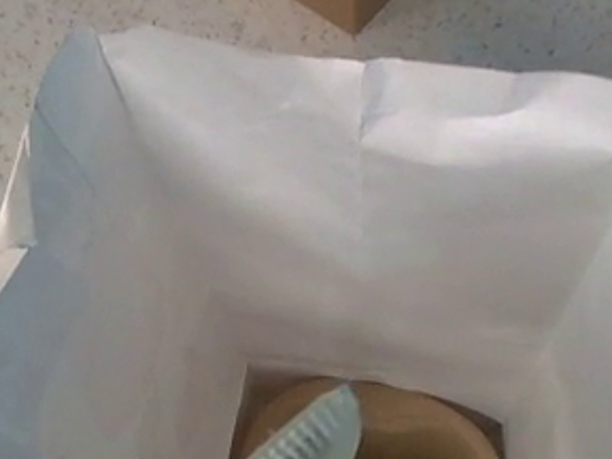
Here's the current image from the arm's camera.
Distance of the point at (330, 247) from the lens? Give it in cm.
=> Somewhere near 21.6 cm.
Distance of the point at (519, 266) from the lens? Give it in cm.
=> Somewhere near 20.3 cm.
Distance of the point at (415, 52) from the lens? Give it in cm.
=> Somewhere near 47.5 cm.
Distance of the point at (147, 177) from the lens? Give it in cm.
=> Somewhere near 19.3 cm.
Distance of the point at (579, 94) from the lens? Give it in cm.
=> Somewhere near 14.6 cm.
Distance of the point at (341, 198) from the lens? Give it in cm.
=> Somewhere near 19.0 cm.
